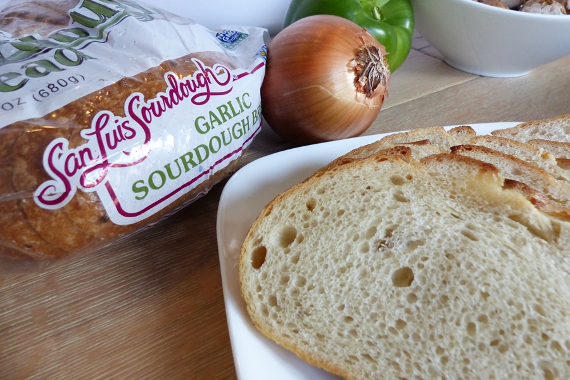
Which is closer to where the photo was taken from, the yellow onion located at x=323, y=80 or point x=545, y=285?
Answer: point x=545, y=285
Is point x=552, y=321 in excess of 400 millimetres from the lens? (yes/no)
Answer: no
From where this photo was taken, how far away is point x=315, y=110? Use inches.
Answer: about 12.8 inches
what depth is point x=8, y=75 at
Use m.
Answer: about 0.241 metres
